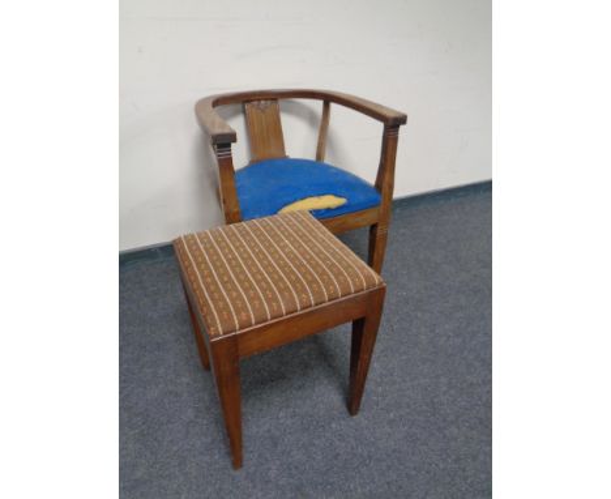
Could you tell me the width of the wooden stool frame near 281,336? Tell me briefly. Around 371 mm across.
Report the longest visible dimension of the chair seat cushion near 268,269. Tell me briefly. Looks like 405 mm.
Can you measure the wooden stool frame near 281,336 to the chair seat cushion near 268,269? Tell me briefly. approx 139 mm
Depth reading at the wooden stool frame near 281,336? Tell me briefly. About 884 mm from the camera.
